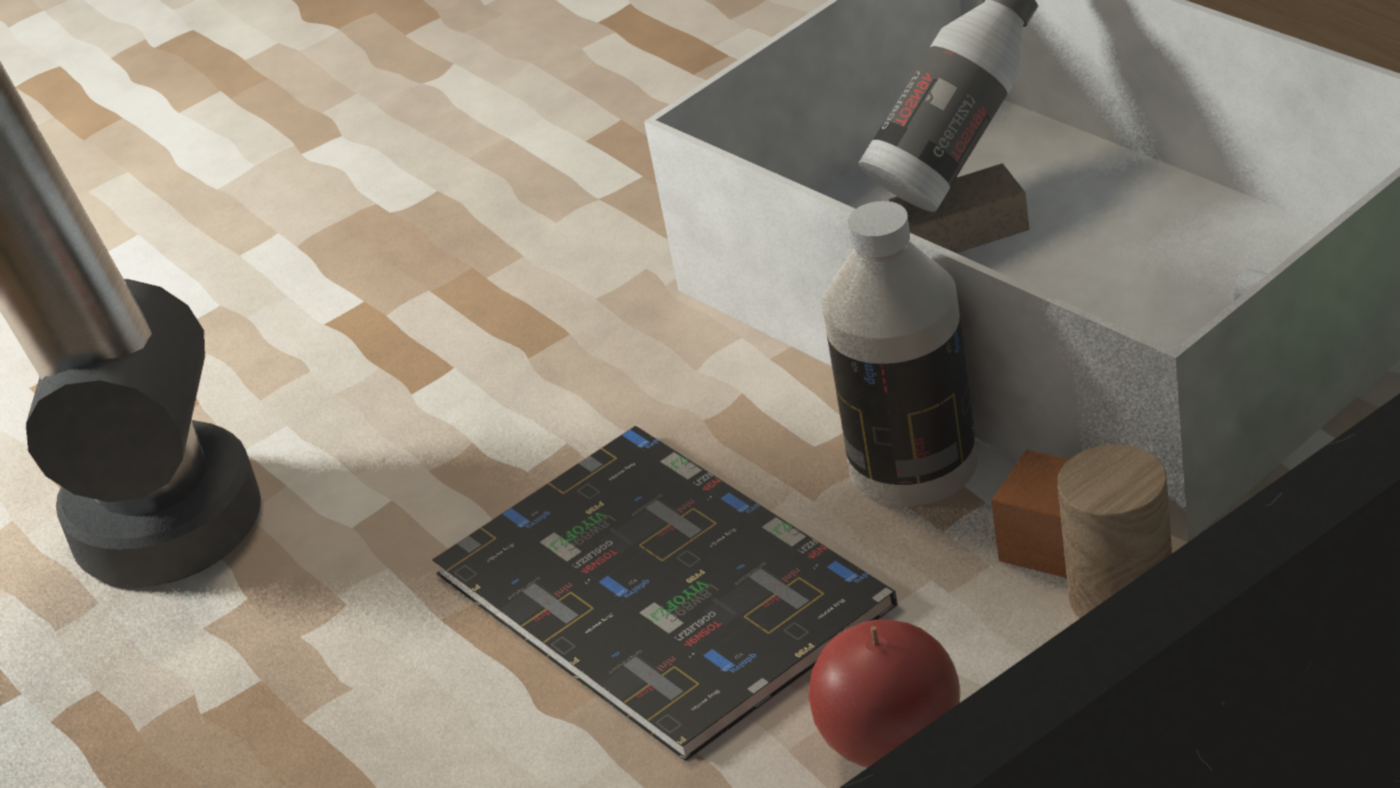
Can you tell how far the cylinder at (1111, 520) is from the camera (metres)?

roughly 1.33 m

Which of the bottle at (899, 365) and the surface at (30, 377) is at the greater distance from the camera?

the surface at (30, 377)

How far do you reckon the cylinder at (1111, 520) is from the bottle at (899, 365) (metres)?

roughly 0.15 m

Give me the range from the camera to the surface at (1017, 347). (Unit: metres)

roughly 1.43 m

